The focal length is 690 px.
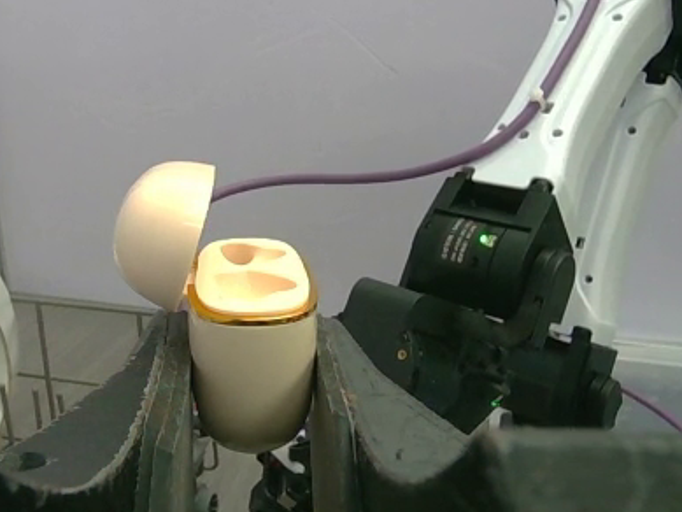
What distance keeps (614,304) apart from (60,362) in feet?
1.90

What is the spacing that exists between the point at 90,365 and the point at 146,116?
321 mm

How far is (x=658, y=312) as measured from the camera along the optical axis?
81.7cm

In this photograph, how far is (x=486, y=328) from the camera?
1.174ft

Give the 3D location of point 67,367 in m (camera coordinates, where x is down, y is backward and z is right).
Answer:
(0.126, -0.751, -0.309)

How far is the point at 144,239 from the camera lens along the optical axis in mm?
132

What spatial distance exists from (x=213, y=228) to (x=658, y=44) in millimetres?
570

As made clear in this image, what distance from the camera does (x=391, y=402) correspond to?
9.6 centimetres

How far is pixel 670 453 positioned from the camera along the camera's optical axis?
0.04m

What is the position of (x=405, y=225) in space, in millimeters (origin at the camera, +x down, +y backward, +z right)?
(-37, -832, 75)

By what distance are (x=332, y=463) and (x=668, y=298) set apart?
0.81 metres

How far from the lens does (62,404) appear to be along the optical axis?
26.27 inches

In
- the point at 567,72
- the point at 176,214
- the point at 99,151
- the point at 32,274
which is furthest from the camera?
the point at 32,274

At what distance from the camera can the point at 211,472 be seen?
1.916 ft

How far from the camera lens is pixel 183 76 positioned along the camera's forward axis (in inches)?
32.66

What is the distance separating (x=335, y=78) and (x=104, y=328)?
0.42m

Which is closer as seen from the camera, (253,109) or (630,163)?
(630,163)

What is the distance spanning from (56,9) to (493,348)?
28.98 inches

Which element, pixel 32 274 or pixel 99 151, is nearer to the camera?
pixel 99 151

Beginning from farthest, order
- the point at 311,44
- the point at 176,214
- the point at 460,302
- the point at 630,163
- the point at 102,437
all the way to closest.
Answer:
the point at 311,44 > the point at 630,163 > the point at 460,302 > the point at 176,214 > the point at 102,437

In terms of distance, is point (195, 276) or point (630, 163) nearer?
point (195, 276)

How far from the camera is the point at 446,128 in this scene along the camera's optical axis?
79.2 cm

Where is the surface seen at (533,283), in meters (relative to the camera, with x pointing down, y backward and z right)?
(0.014, -0.367, 0.099)
